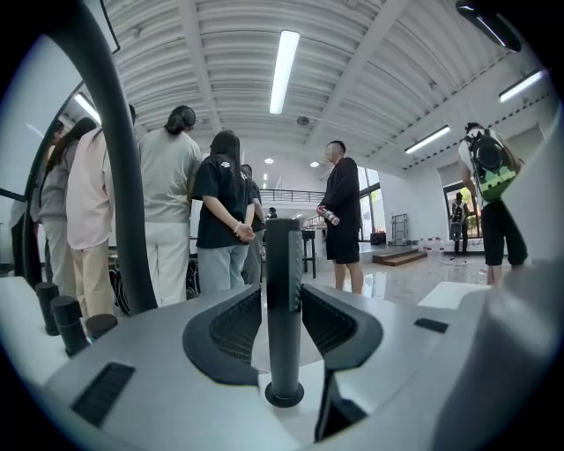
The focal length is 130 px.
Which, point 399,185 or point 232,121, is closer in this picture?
point 232,121

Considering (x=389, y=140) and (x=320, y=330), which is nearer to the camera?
(x=320, y=330)

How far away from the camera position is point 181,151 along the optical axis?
1.814 feet

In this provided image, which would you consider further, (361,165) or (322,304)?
(361,165)

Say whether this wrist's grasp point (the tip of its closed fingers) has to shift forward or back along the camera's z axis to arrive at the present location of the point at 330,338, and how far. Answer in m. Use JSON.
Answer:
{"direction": "back", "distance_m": 0.047}

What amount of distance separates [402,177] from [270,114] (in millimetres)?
4622

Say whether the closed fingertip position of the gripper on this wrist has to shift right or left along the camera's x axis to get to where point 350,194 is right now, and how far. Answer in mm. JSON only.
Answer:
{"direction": "right", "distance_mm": 538}

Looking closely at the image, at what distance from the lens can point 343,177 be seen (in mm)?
1021

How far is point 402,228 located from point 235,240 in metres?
5.28

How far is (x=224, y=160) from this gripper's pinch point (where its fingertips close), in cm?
83.7

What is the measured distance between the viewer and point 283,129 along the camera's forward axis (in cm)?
240.4

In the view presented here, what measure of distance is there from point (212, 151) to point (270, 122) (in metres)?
2.07

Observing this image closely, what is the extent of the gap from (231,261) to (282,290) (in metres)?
0.83

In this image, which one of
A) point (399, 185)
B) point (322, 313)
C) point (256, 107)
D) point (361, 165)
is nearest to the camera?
point (322, 313)

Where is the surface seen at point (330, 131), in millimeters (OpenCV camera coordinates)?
(1020, -1963, 2396)

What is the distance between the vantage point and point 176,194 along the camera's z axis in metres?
0.57

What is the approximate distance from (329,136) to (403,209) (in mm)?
3595

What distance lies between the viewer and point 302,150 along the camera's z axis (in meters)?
2.85

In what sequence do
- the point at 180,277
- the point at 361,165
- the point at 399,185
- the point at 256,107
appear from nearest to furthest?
the point at 180,277 < the point at 256,107 < the point at 361,165 < the point at 399,185

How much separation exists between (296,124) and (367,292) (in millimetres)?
3108

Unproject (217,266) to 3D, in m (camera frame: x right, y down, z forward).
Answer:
(-0.372, 0.242, 0.695)

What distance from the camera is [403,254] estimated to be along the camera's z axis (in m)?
2.73

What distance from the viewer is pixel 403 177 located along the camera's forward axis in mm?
3536

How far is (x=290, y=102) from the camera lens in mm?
1737

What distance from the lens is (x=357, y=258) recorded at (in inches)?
39.51

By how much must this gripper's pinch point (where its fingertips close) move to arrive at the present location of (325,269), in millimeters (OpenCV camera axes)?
(902, 920, 2556)

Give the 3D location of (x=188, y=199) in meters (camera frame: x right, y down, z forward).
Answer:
(-0.552, -0.144, 0.677)
